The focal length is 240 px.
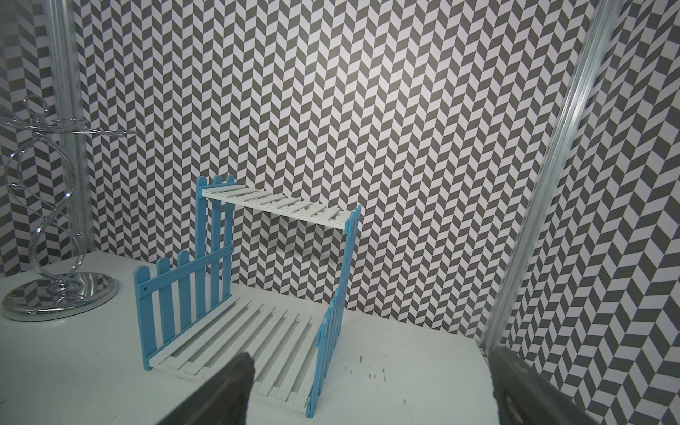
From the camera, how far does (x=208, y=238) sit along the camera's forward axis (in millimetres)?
654

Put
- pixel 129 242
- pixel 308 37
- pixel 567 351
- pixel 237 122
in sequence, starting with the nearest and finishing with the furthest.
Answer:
pixel 567 351 → pixel 308 37 → pixel 237 122 → pixel 129 242

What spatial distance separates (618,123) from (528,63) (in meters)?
0.20

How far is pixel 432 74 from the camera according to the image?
0.54 meters

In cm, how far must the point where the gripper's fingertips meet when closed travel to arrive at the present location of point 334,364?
45.7

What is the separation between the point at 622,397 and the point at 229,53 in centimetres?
94.0

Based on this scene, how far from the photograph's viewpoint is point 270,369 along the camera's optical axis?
43.7cm

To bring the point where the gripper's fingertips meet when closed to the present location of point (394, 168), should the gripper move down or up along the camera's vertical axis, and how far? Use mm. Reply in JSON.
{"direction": "up", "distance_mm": 176}

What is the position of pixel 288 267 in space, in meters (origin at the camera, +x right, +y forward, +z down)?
(-0.186, 0.653, 0.119)

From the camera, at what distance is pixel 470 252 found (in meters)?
0.62

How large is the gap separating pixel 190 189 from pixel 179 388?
450 mm

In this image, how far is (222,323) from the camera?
518mm

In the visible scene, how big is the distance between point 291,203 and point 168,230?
432 mm

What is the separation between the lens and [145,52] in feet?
1.90

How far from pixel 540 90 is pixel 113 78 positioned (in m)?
1.03

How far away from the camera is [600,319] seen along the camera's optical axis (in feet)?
1.29

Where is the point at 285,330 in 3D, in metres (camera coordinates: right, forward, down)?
(-0.159, 0.534, 0.229)

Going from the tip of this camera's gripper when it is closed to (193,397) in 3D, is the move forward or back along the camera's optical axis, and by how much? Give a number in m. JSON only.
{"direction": "back", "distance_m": 0.026}

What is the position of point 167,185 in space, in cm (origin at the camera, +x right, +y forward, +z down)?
(-51.2, 64.1, -9.3)

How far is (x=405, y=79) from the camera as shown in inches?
21.48

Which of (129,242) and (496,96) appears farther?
(129,242)

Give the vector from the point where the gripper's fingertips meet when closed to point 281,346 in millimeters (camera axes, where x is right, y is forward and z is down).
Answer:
(-161, 401, 192)

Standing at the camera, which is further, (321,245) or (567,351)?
(321,245)

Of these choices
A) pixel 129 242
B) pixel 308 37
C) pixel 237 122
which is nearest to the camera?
pixel 308 37

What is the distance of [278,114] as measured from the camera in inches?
22.83

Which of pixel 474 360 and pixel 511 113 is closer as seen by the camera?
pixel 511 113

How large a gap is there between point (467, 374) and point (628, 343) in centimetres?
29.4
